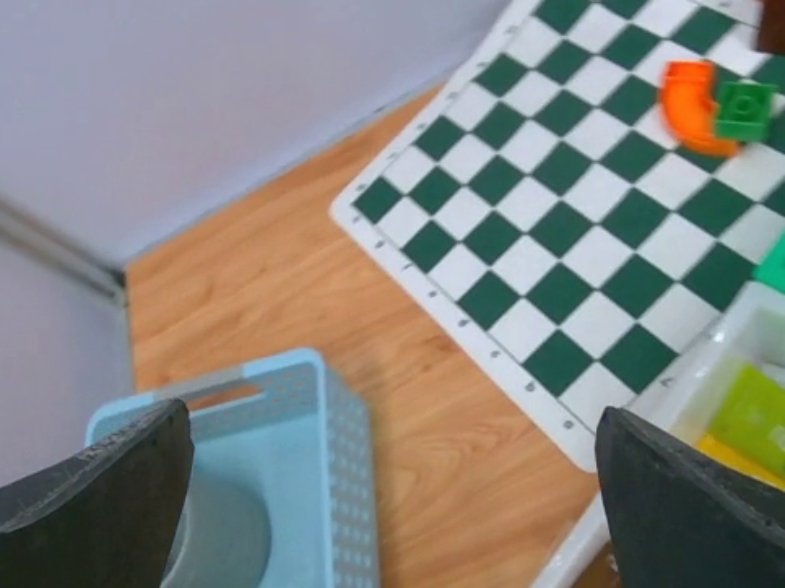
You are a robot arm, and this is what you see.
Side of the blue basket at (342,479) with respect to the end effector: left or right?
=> Left.
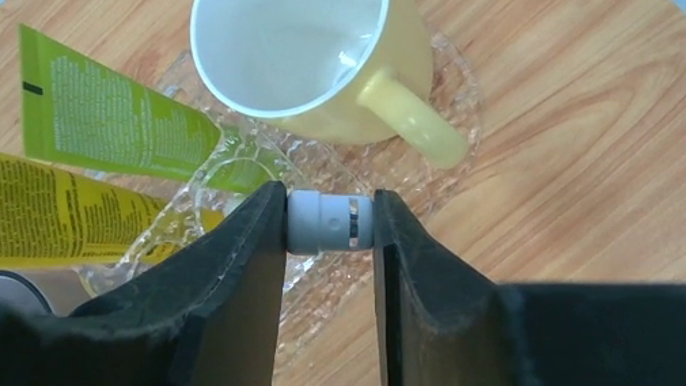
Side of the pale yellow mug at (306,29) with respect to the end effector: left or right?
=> Left.
